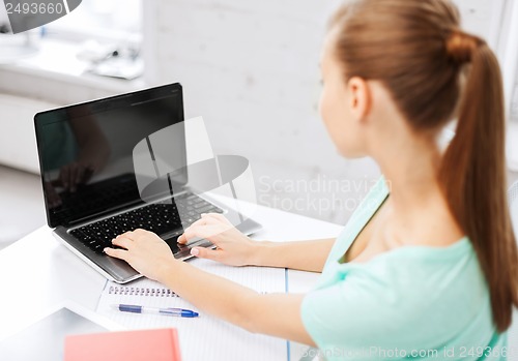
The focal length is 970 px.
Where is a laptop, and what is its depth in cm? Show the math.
Location: (115, 180)
Edge pixels: (67, 108), (179, 259)
Size in pixels = sqrt((179 - 67)**2 + (259 - 108)**2) = 188 px
Physical size ~ 35.2 cm
Depth = focal length * physical size / size in pixels = 970 * 35.2 / 188 = 181.6 cm
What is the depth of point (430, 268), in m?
1.314
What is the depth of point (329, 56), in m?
1.358
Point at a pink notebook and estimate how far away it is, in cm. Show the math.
Location: (124, 346)
Edge pixels: (65, 348), (178, 344)
Size in pixels = sqrt((178 - 65)**2 + (348 - 344)**2) = 113 px
Physical size ~ 16.7 cm
Depth = focal length * physical size / size in pixels = 970 * 16.7 / 113 = 143.4 cm
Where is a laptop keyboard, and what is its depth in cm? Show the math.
Location: (146, 220)
Edge pixels: (76, 237), (221, 209)
Size in pixels = sqrt((221 - 76)**2 + (237 - 209)**2) = 148 px
Physical size ~ 27.6 cm
Depth = focal length * physical size / size in pixels = 970 * 27.6 / 148 = 180.9 cm
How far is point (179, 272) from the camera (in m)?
1.601
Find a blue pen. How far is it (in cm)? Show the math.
Location: (155, 310)
Edge pixels: (112, 306), (198, 314)
Size in pixels = sqrt((198 - 112)**2 + (314 - 306)**2) = 86 px
Physical size ~ 14.0 cm
Depth = focal length * physical size / size in pixels = 970 * 14.0 / 86 = 157.9 cm
